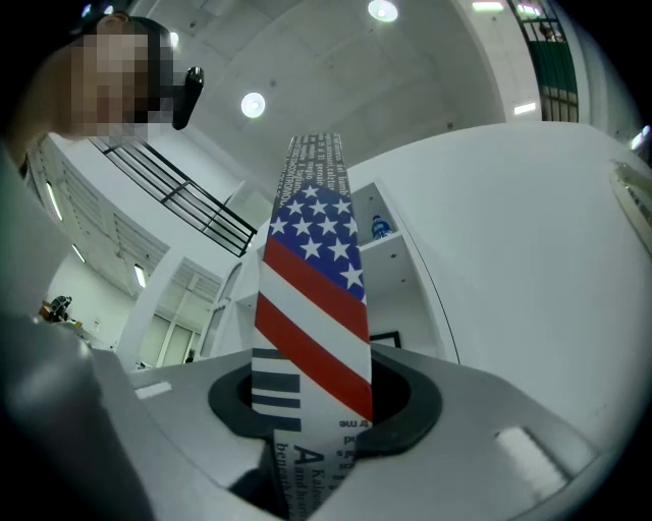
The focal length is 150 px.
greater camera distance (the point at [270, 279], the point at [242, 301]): the point at [242, 301]
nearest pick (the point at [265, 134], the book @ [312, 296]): the book @ [312, 296]
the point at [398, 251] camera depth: 13.6 inches
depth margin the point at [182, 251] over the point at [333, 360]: 65.2 inches
